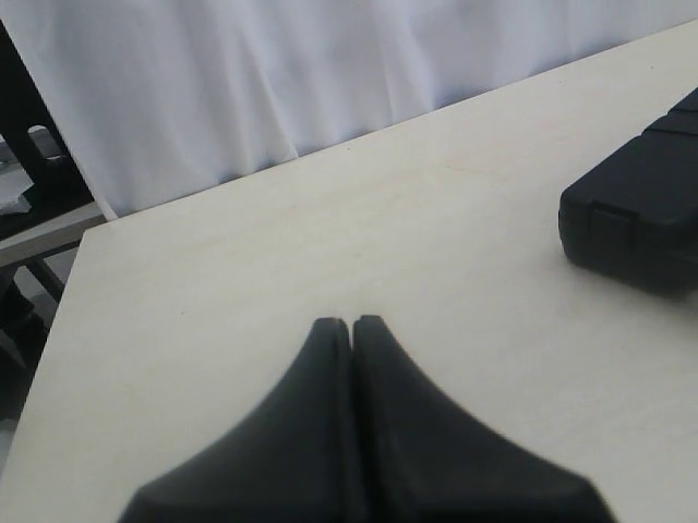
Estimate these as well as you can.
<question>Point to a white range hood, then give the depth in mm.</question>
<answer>no white range hood visible</answer>
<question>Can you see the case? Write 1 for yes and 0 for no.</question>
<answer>1</answer>
